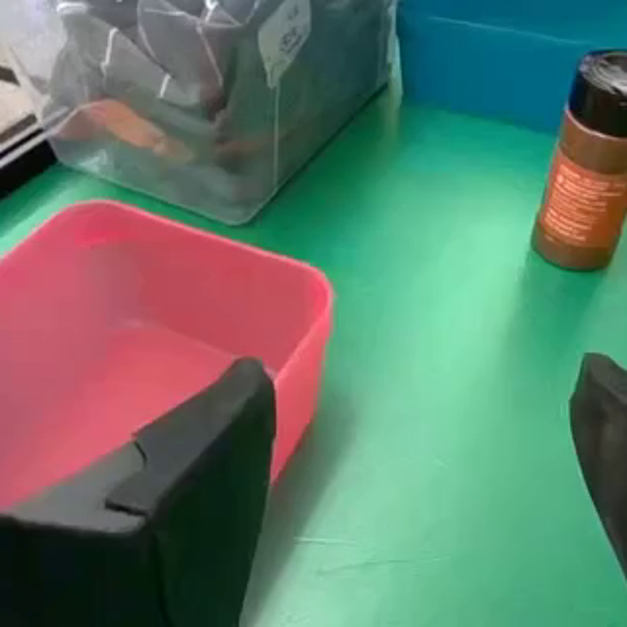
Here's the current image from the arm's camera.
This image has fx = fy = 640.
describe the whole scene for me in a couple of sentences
an open black gripper is over a green surface, with an empty-looking pink container on the left and a brown bottle with a black cap and orange label on the right. at the back there's a clear plastic container or bag with dark stuff inside, and something blue along the far edge.
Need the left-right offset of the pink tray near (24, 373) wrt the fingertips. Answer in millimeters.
left 151
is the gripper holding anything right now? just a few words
nothing held, jaws are open
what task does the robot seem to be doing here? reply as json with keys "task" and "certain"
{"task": "probably picking up or moving items on a table, but nothing is gripped yet", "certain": false}
